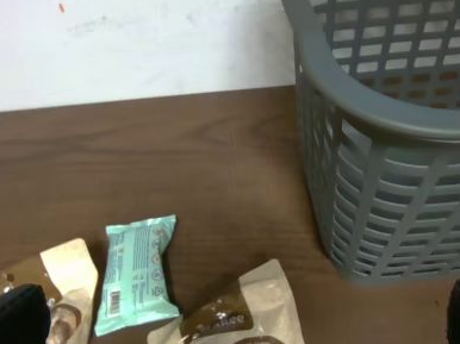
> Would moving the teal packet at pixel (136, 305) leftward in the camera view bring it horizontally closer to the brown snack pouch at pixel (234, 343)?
no
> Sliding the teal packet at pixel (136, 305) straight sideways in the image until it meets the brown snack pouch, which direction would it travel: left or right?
right
